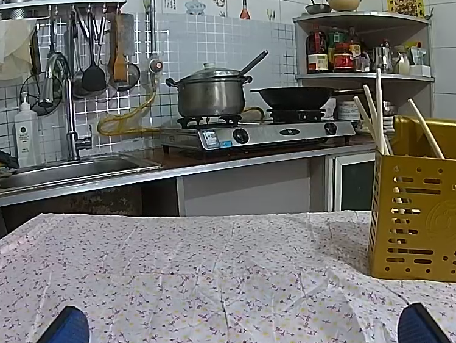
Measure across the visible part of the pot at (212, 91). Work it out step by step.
Physical span ≈ 17.4 cm
Opposite edges: (216, 67), (228, 115)
Span in pixels = √((228 − 216)² + (115 − 67)²) = 49 px
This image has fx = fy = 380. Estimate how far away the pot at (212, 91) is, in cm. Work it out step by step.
Distance = focal length × physical span / span in pixels = 380 × 17.4 / 49 = 134.9 cm
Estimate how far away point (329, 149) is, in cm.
134.1
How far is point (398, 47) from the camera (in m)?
1.73
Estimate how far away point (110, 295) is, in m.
0.35
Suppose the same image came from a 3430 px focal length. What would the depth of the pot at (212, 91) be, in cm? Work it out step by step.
Distance = focal length × physical span / span in pixels = 3430 × 17.4 / 49 = 1218.0 cm
